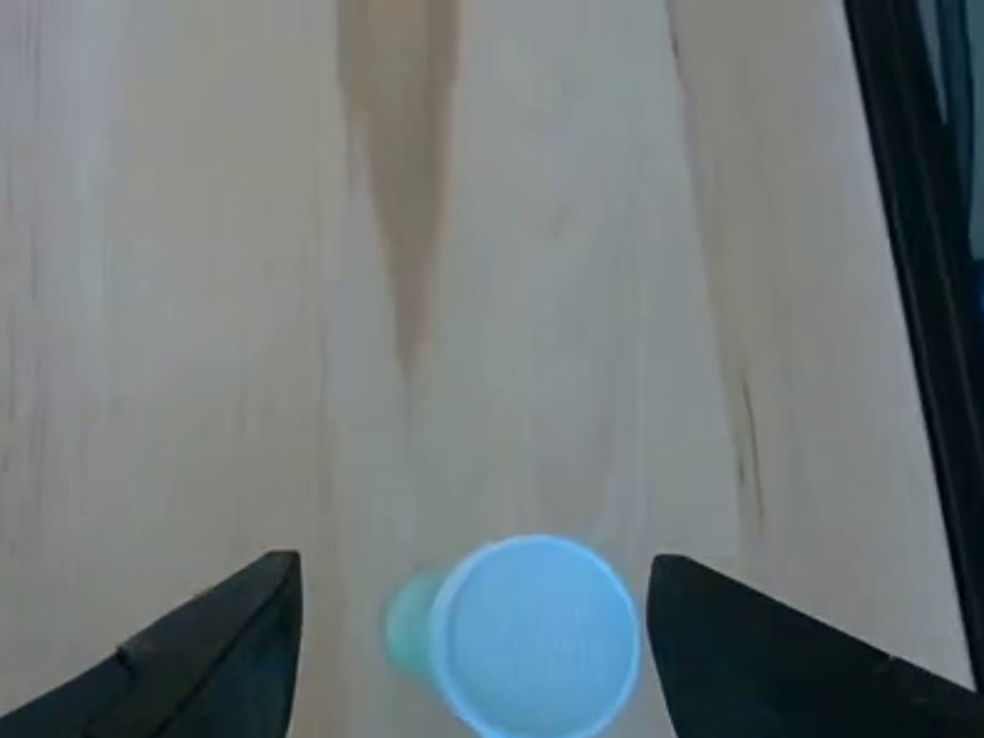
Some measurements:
(1) I'm about to grab the small bottle. How wide is it? (in cm) No need to be exact. Leave out the unit.
Solution: 3
